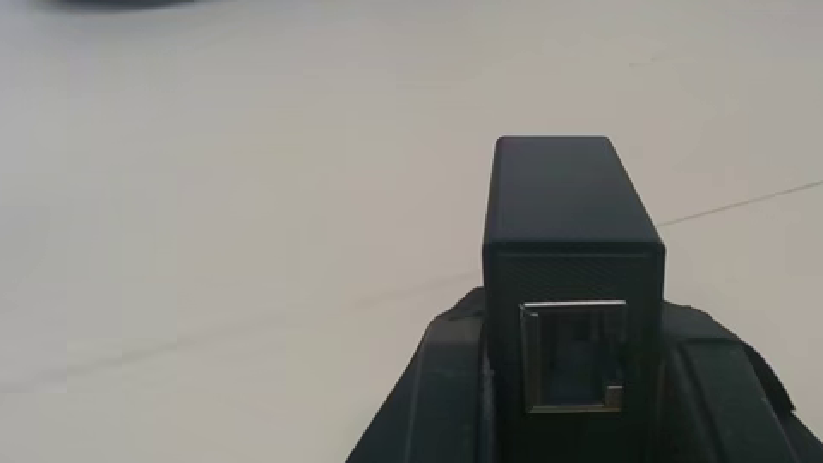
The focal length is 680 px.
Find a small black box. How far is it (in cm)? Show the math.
Location: (571, 246)
Edge pixels: (494, 379), (657, 379)
Span in pixels = 657 - 494 = 163 px
Physical span ≈ 1.8 cm
Depth = focal length * physical span / span in pixels = 680 * 1.8 / 163 = 7.5 cm
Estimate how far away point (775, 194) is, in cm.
26.1
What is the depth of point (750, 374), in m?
0.07
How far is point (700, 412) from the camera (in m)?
0.07
